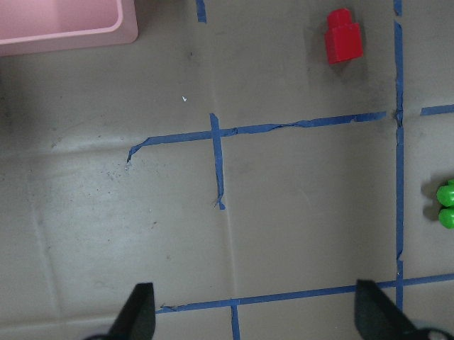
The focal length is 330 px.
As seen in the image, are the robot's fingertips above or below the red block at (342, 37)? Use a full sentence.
The robot's fingertips appear below the red block at (342, 37) in the image.
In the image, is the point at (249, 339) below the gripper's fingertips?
Yes.
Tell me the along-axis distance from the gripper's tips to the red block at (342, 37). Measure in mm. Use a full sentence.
The axial distance from the jaws to the red block at (342, 37) is 234 mm.
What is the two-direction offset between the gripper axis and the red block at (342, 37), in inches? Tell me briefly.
The gripper should go 4.6 in right and 7.2 in up.
